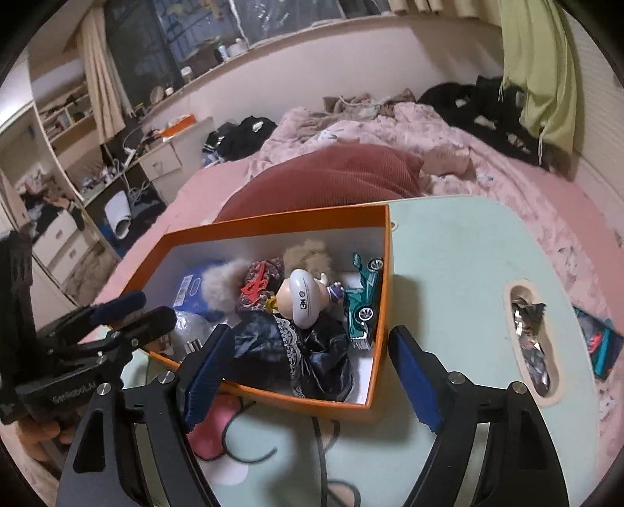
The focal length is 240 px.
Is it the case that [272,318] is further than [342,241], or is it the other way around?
[342,241]

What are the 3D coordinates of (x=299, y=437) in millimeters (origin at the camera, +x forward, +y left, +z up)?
(122, 8, -108)

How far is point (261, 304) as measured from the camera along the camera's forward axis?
179 millimetres

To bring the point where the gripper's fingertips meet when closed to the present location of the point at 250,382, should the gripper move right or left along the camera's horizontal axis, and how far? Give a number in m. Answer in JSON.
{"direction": "left", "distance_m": 0.042}

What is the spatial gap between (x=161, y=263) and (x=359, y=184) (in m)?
0.267

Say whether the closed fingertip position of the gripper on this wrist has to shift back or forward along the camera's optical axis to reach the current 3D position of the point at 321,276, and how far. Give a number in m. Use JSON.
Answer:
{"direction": "forward", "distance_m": 0.038}

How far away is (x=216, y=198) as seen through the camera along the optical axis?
86.9 cm

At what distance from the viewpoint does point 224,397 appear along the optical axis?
153 millimetres

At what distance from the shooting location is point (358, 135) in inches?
18.79

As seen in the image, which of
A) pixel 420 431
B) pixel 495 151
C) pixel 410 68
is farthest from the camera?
pixel 410 68

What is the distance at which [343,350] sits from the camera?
0.136m

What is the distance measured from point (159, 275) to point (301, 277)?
0.187 meters

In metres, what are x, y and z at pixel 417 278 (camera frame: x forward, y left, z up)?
(0.184, -0.087, -0.011)

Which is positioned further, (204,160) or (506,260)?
(204,160)

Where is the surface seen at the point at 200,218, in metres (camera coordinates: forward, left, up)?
(0.776, 0.395, 0.165)

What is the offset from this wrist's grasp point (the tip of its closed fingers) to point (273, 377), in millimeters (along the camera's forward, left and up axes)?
(8, 25, -34)

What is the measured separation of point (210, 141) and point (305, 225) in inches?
56.49

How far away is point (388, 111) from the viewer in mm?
865

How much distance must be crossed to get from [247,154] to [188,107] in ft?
2.320

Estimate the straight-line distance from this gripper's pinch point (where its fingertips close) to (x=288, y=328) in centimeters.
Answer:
1.7

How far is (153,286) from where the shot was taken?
223mm

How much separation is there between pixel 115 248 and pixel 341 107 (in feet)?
6.054

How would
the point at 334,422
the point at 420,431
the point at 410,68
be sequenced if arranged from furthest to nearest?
the point at 410,68 > the point at 334,422 > the point at 420,431

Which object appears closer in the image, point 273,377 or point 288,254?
point 273,377

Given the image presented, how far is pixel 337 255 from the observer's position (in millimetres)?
187

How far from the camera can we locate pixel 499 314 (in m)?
0.135

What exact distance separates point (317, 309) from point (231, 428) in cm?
10.9
